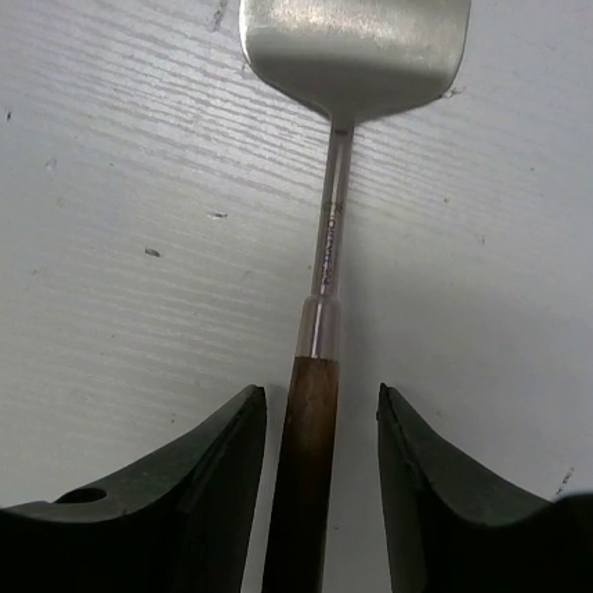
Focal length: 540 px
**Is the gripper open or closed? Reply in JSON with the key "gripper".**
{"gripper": "open"}

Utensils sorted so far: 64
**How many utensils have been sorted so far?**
64 utensils

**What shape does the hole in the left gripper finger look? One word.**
Oval

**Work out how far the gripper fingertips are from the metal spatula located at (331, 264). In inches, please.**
1.5

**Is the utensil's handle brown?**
Yes, it's brown.

